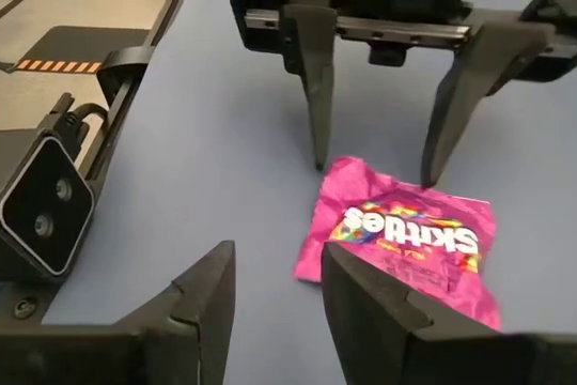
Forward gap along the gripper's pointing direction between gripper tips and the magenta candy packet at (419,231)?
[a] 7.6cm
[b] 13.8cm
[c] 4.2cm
c
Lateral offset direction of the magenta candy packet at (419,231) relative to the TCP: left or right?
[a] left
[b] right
b
